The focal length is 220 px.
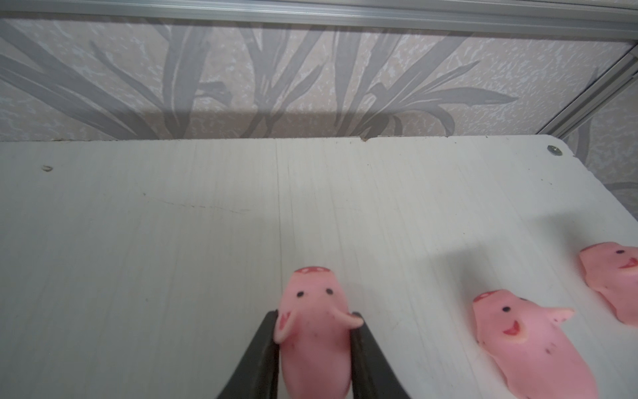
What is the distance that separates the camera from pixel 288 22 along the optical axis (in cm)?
25.2

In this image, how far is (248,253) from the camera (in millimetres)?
125

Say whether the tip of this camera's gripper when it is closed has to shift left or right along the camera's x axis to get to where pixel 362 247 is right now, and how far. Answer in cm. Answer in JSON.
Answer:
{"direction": "right", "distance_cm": 2.8}

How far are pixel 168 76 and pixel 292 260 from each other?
1.023 feet

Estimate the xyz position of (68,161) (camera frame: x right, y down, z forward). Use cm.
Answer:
(-16.0, -2.2, 14.3)

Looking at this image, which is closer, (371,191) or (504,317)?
(504,317)

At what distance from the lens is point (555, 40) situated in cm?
35.4

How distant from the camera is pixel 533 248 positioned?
0.147 meters

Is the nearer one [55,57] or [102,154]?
[102,154]

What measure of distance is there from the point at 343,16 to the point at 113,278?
0.987 feet

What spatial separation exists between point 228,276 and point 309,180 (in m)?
0.075

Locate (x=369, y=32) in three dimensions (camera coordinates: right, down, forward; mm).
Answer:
(68, -207, 299)

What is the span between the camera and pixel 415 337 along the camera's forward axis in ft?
0.370

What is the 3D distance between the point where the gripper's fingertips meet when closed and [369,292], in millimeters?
40

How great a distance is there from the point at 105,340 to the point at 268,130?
13.50 inches

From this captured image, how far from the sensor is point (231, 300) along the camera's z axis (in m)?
0.113

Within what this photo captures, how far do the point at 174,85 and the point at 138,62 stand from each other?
0.136 ft

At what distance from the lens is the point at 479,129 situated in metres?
0.498

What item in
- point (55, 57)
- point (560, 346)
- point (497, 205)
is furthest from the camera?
point (55, 57)

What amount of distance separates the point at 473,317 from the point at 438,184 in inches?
3.30

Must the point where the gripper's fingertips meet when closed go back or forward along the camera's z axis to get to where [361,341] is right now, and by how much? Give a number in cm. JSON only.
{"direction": "back", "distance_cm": 1.9}

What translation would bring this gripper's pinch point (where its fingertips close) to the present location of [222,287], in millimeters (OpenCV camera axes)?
(-49, -8, 21)

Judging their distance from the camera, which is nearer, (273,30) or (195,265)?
(195,265)

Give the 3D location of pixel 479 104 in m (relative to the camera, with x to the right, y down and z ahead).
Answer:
(0.318, -0.171, 0.440)

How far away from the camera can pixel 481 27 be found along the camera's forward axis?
28.9cm

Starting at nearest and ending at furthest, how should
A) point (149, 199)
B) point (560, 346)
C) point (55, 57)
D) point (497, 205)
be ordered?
point (560, 346) → point (149, 199) → point (497, 205) → point (55, 57)

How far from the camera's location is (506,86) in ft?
1.360
